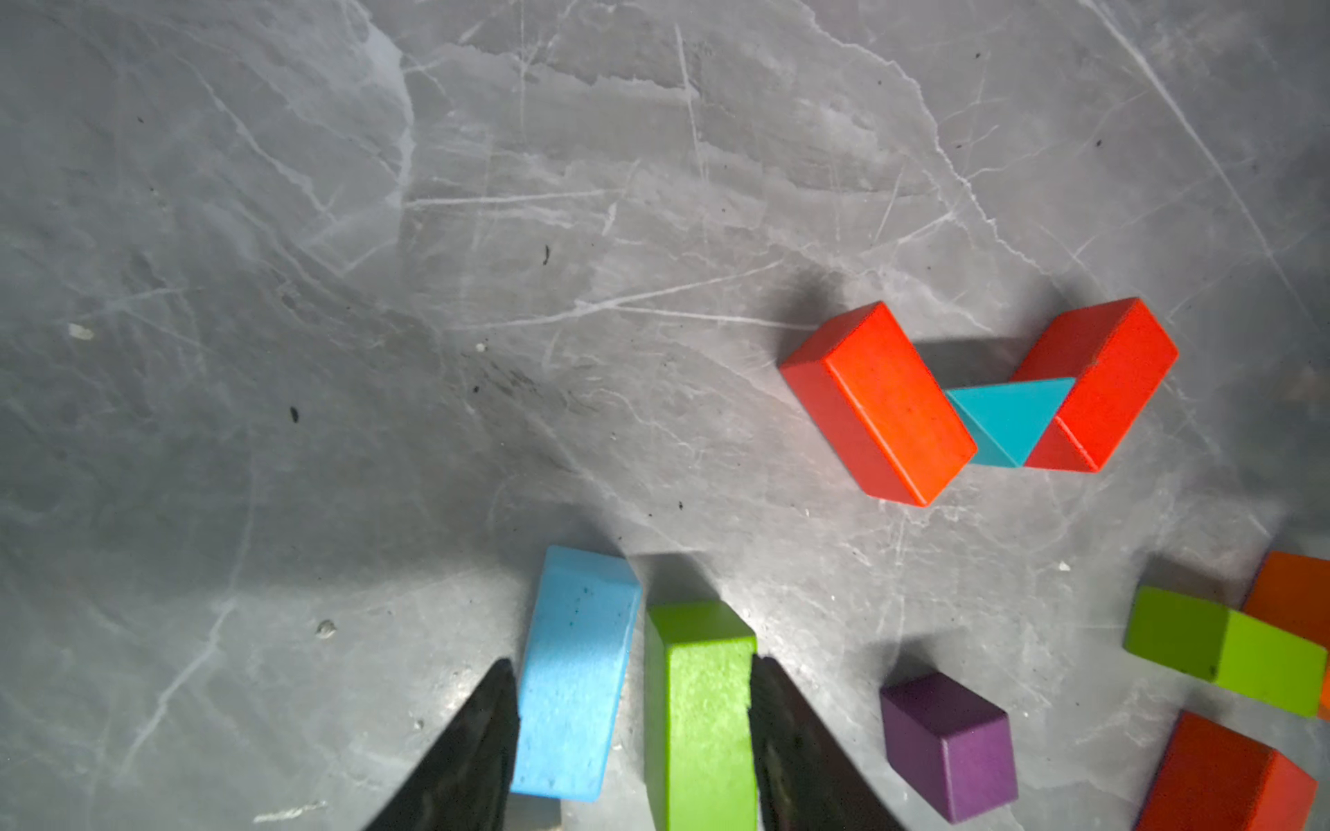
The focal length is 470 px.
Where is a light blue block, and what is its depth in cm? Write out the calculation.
Pixel: (1008, 413)
Endpoints: (1009, 383), (1017, 466)
Span in pixels = √((1017 − 1009)² + (466 − 383)²) = 83 px
Actual span ≈ 2.7 cm
Distance = focal length × actual span ÷ span in pixels = 470 × 2.7 ÷ 83 = 15.3 cm
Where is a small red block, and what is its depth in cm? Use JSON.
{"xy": [856, 373], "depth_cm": 14.8}
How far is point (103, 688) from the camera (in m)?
0.130
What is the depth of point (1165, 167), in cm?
21.7
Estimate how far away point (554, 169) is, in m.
0.158
